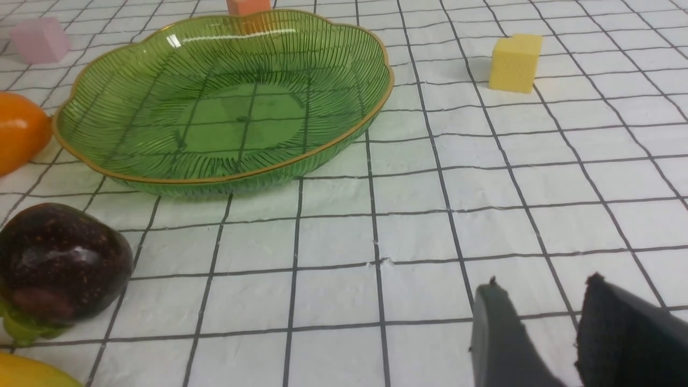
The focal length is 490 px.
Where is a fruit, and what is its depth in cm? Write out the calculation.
Position in the image: (65, 254)
Edge pixels: (66, 206), (66, 324)
Apparent size = 324 - 206 = 118 px
True size ~ 5.9 cm
Distance from the camera = focal length * true size / apparent size = 490 * 5.9 / 118 = 24.5 cm
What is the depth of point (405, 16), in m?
0.533
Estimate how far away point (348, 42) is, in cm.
42.4
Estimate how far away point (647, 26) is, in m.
0.480
